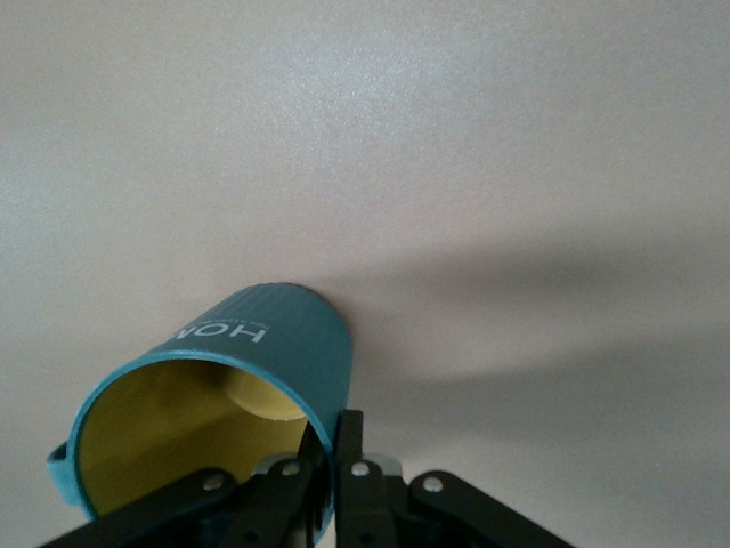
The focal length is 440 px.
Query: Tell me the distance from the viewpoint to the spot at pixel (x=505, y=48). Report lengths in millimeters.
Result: 175
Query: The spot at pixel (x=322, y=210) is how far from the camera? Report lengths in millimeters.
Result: 204
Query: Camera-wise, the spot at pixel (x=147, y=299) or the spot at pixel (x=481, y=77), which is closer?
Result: spot at pixel (x=481, y=77)
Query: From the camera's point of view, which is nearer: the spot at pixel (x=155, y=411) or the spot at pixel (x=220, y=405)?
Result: spot at pixel (x=155, y=411)
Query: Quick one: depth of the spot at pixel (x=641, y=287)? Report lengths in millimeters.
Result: 185
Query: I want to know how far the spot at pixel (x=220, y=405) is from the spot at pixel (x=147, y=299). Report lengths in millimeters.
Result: 71
